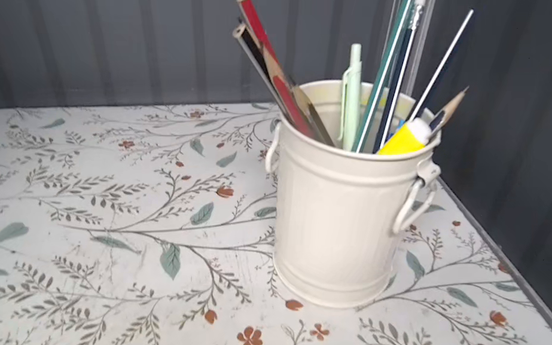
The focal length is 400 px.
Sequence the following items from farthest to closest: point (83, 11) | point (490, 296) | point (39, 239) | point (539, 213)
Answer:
point (83, 11), point (539, 213), point (39, 239), point (490, 296)

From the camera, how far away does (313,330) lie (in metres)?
0.25

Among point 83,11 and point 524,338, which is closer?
point 524,338

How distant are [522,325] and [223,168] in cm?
27.9

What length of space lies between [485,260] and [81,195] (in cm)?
34.5

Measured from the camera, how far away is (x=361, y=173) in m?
0.21

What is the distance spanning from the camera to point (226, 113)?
493mm

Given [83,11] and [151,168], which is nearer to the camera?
[151,168]

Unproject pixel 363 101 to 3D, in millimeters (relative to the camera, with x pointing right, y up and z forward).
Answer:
(60, 43, 284)

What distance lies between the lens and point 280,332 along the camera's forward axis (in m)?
0.25

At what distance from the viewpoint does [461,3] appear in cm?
45.2

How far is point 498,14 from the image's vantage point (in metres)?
0.40

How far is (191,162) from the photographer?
405 millimetres

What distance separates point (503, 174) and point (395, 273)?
6.68 inches

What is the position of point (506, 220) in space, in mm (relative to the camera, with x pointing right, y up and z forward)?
(222, -45, 380)

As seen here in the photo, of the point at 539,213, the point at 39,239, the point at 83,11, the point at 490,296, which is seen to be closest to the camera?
the point at 490,296

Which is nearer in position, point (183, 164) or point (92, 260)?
point (92, 260)

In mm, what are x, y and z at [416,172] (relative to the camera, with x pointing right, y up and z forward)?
(78, -1, 223)

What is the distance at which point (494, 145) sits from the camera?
1.302ft

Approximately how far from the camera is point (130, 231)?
12.66 inches

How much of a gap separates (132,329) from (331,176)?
0.16 meters

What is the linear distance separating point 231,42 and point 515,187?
1.158 feet

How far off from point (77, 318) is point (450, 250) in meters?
0.28
